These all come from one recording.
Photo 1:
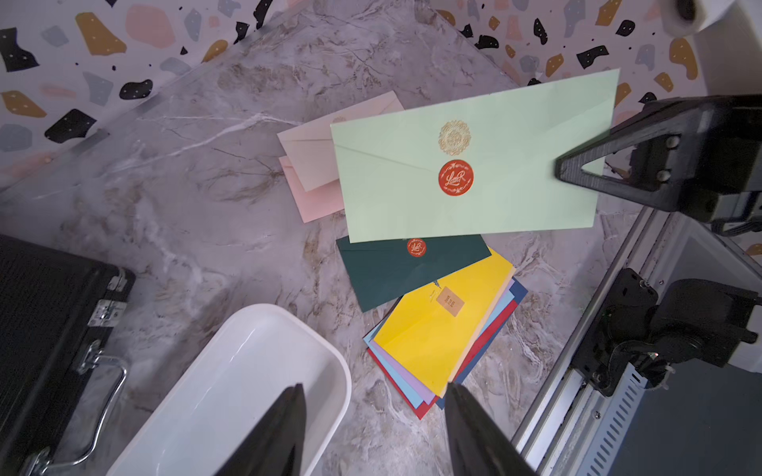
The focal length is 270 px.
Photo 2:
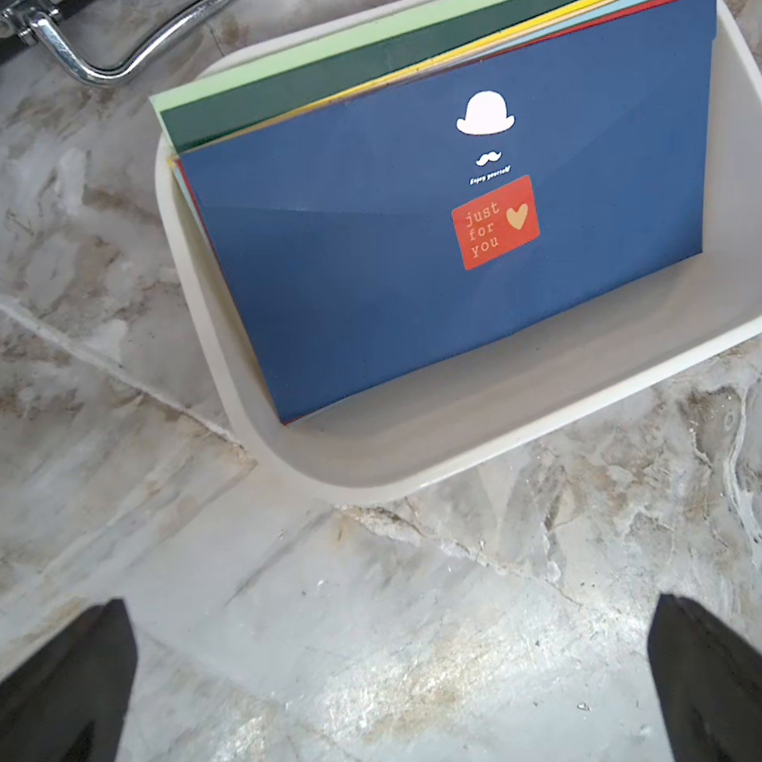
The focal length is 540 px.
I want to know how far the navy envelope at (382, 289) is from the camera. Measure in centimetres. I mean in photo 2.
about 21.8 cm
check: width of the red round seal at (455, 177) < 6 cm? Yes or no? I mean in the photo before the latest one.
yes
